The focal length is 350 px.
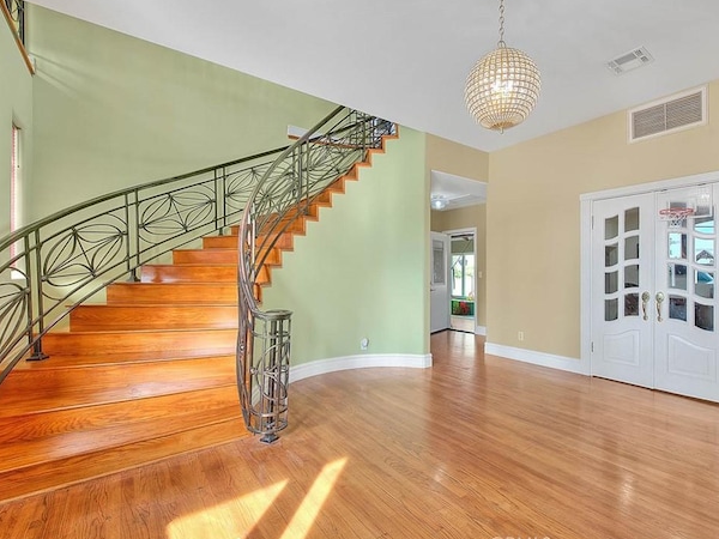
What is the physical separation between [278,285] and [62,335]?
6.00 feet

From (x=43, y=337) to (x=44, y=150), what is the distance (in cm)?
225

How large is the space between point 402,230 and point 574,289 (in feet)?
7.59

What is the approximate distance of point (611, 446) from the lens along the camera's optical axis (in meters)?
2.52

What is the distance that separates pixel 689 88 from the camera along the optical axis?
343cm

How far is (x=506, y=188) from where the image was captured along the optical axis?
17.0ft

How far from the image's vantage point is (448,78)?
3280mm

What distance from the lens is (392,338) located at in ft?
15.6

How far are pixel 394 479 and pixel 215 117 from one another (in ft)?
15.9

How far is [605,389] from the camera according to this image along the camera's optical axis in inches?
147

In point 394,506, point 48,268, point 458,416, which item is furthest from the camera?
point 48,268

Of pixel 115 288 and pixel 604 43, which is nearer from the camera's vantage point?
pixel 604 43

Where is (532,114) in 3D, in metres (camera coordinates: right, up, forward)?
(2.03, 1.81, 4.06)

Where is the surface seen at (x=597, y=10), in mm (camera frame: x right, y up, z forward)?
(1642, 1790, 2386)

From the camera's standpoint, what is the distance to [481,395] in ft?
11.7

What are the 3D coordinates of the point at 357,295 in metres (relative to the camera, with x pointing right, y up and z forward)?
(-0.02, -0.34, 4.65)

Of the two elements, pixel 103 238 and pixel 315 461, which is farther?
pixel 103 238

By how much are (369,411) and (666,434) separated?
2.35m

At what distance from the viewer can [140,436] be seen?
2316 mm

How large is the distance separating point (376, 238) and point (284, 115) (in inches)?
99.3

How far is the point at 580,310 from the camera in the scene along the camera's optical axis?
4.33m

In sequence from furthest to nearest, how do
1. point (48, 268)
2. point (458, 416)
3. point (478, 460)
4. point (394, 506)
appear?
point (48, 268)
point (458, 416)
point (478, 460)
point (394, 506)
